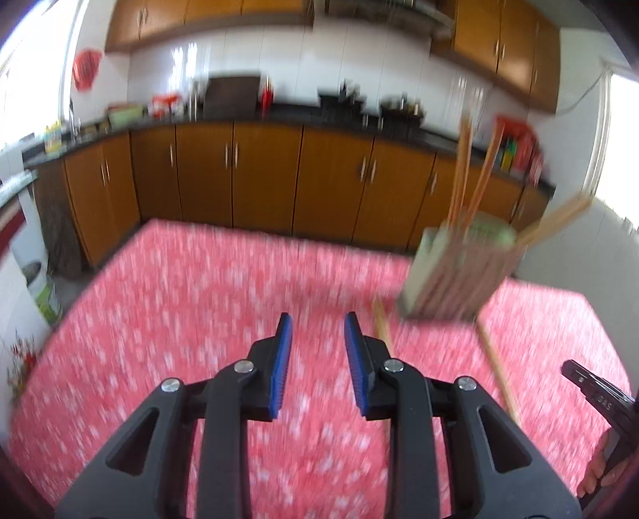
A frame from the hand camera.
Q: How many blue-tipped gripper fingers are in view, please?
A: There are two blue-tipped gripper fingers.
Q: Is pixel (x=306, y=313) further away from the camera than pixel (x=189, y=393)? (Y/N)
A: Y
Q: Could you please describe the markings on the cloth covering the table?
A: Scattered white flecks on pinkish red
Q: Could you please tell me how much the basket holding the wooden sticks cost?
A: I can't tell what it cost from the photo.
